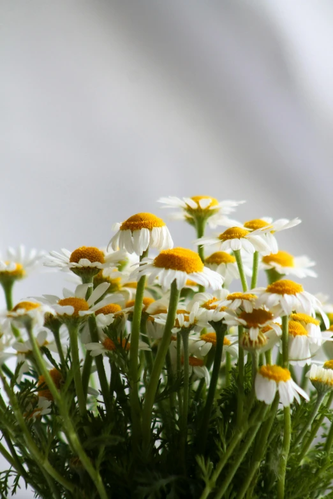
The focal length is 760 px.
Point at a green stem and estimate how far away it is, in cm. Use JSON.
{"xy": [135, 358], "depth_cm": 24.7}
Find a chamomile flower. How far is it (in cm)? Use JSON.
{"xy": [177, 269], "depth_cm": 23.3}
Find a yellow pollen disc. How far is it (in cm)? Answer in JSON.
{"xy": [179, 260], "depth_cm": 23.4}
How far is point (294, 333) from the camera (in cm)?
24.1
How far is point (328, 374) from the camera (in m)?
0.247
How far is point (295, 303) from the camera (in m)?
0.225
